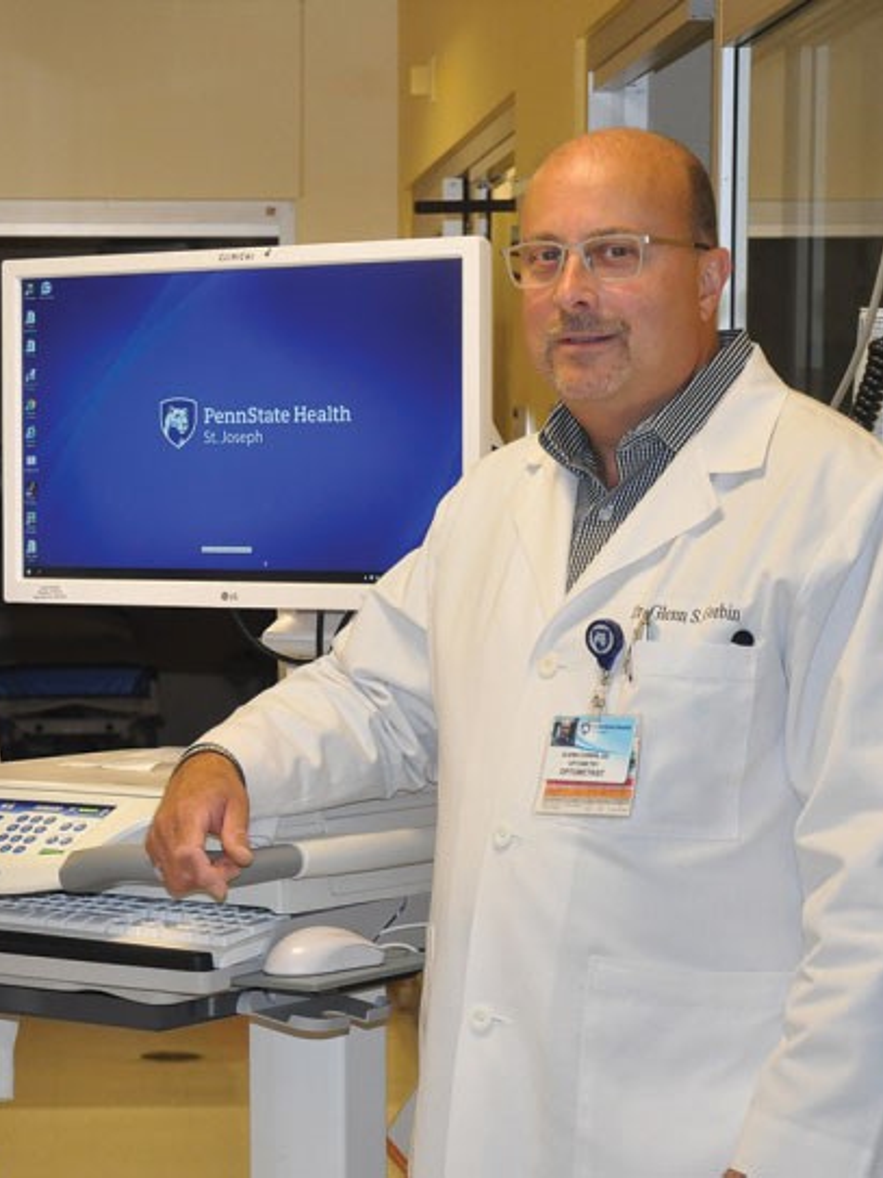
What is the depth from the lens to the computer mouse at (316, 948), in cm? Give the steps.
Edges: (263, 962), (384, 951)
Actual size across the line of sight ≈ 10.8 cm
Apparent size = sqrt((384 - 263)^2 + (962 - 951)^2) = 121 px
Focal length ≈ 2110 px
Depth = focal length * actual size / apparent size = 2110 * 10.8 / 121 = 188.3 cm
